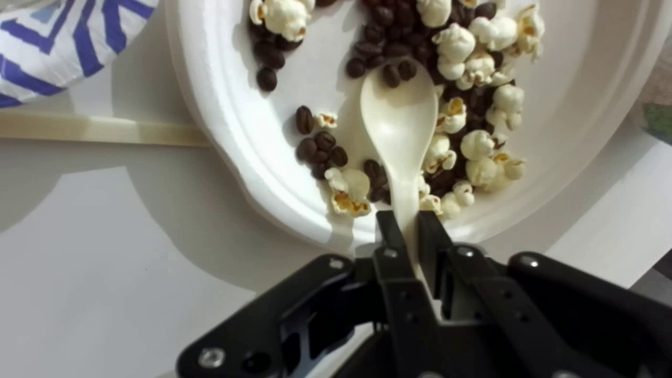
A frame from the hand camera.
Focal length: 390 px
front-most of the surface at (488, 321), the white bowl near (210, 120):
The surface at (488, 321).
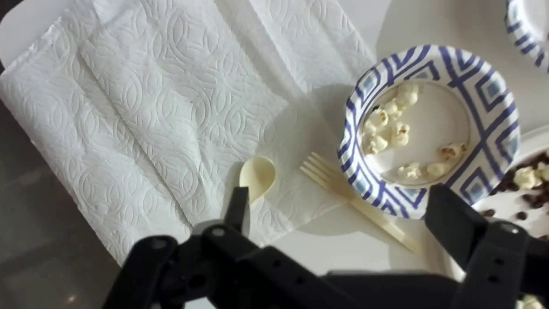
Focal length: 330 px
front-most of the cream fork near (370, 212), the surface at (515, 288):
The surface at (515, 288).
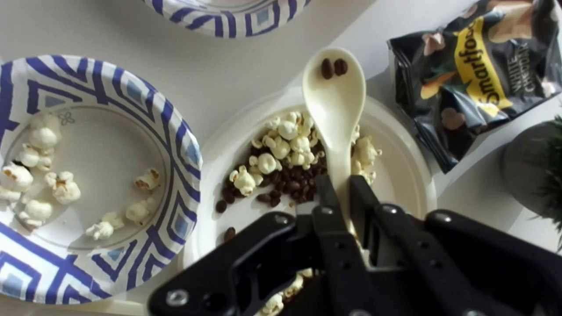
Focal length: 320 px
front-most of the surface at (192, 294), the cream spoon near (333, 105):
The surface at (192, 294).
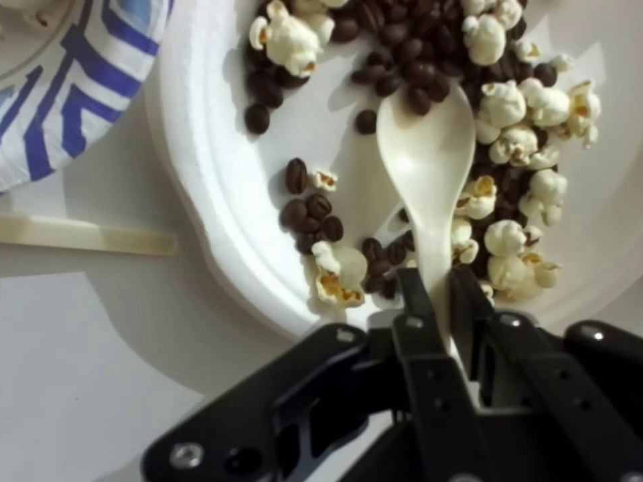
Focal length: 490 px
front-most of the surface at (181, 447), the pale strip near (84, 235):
The surface at (181, 447).
